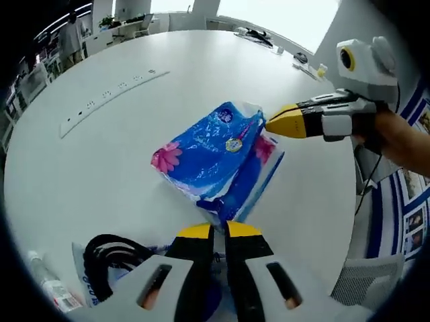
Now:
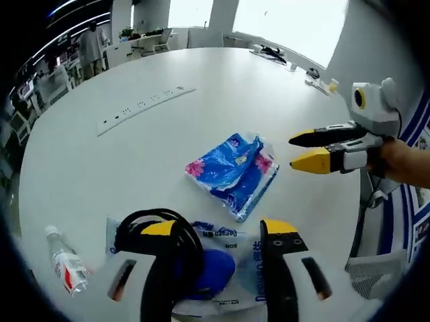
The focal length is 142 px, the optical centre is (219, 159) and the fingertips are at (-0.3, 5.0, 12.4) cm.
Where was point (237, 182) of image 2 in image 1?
[230, 183]
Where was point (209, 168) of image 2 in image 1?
[187, 157]
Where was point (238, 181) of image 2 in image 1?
[232, 182]
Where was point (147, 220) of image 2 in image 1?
[112, 245]
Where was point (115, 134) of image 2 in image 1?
[79, 132]
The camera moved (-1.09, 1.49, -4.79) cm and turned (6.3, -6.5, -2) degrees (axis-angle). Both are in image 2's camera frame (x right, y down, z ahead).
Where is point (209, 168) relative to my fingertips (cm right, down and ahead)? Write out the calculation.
In image 1: (187, 157)
Lens distortion: small
With the camera's turn undone = (187, 157) rotated by (-6.3, 6.5, 2) degrees = (203, 172)
Parallax in x = 203 - 209 = -6 px, too small to triangulate
Depth by eye ≈ 20.8 cm
Right of the camera = (x - centre x) * depth / focal length = (209 - 219) * 20.8 / 142 = -1.5 cm
Down from the camera = (y - centre y) * depth / focal length = (168 - 159) * 20.8 / 142 = 1.3 cm
Offset = (right, down, depth) - fingertips = (-1.5, 1.3, 20.8) - (-0.3, 5.0, 12.4) = (-1.2, -3.7, 8.4) cm
Would the fingertips close on that exact spot? no
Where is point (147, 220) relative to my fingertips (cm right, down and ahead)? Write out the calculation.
In image 1: (112, 245)
Lens distortion: too large to triangulate
Depth by eye ≈ 15.0 cm
Right of the camera ≈ -9.1 cm
Down from the camera ≈ 7.7 cm
Offset = (right, down, depth) - fingertips = (-9.1, 7.7, 15.0) - (-0.3, 5.0, 12.4) = (-8.8, 2.7, 2.6) cm
Would the fingertips close on that exact spot? no
